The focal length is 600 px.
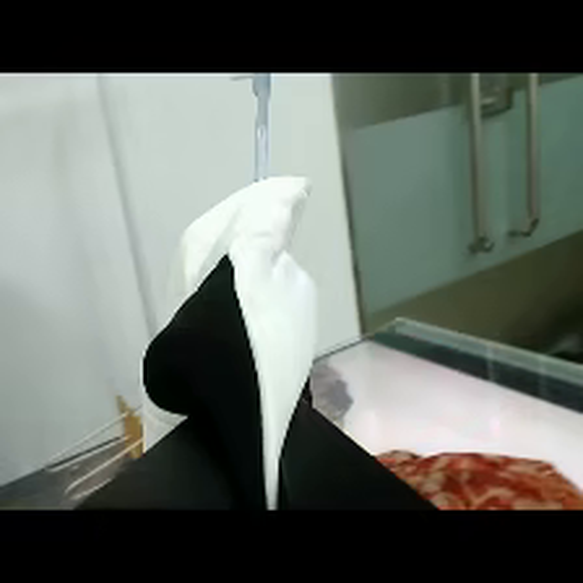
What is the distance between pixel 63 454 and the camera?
1.16 metres
